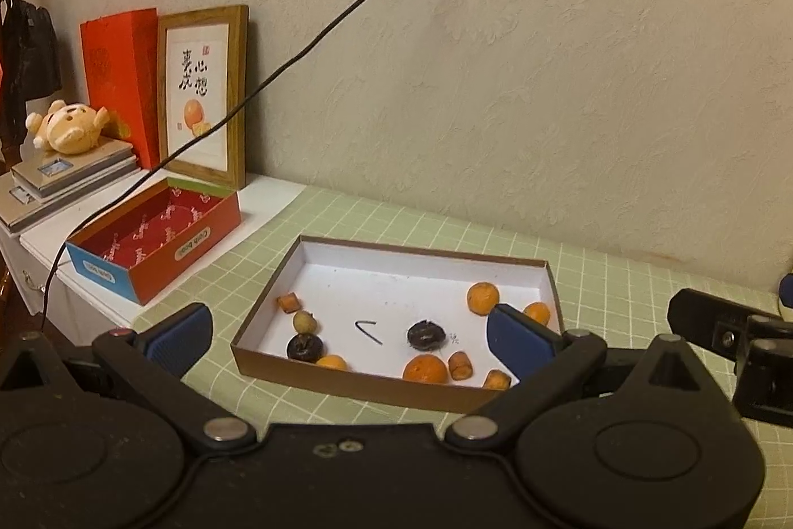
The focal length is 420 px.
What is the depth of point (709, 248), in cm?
49.9
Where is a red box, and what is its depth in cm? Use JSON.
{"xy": [164, 218], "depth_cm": 69.2}
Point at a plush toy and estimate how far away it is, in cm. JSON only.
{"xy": [70, 128], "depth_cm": 76.6}
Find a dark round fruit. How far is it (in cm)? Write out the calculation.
Position in the image: (306, 348)
Edge pixels: (287, 344), (323, 351)
Size in the image = √((323 − 287)² + (351 − 344)²) = 37 px
Actual size ≈ 3.8 cm
Depth = focal length × actual size ÷ size in the image = 420 × 3.8 ÷ 37 = 43.1 cm
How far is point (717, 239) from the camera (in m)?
0.49
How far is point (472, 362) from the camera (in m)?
0.41
